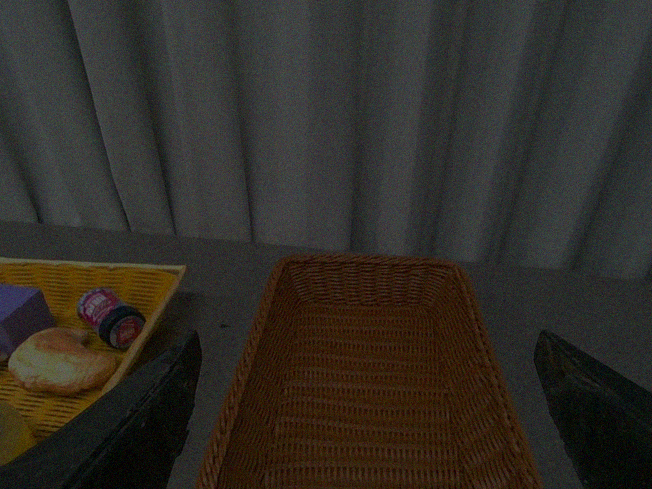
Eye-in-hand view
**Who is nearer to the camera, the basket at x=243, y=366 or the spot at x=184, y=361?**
the spot at x=184, y=361

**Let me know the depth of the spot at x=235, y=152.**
61.8 cm

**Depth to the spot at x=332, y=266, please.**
53.2 cm

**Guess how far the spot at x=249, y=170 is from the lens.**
65.3 cm

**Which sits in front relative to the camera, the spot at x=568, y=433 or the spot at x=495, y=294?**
the spot at x=568, y=433

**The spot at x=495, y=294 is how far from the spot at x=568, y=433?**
53.2 cm

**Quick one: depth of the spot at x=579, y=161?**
56.0 cm

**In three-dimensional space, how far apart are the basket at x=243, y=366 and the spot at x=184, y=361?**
30.2 cm

